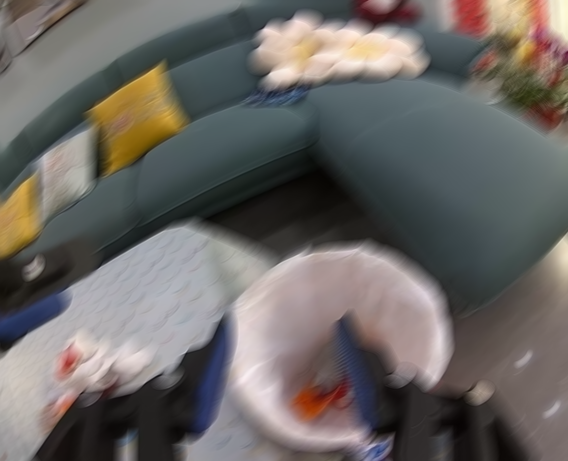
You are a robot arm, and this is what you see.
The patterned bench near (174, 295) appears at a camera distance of 42.1 cm.
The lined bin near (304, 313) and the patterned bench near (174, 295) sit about 21.3 cm from each other.
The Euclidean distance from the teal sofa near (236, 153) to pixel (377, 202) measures 49.2 cm.
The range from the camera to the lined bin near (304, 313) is 42.7 cm.
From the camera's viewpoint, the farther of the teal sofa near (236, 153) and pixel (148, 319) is the teal sofa near (236, 153).
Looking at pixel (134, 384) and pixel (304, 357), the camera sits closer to pixel (134, 384).
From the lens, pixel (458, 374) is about 56.0 cm away.
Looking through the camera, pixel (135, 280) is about 47.3 cm away.
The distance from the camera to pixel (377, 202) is 63.0 cm.
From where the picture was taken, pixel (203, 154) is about 89.6 cm away.
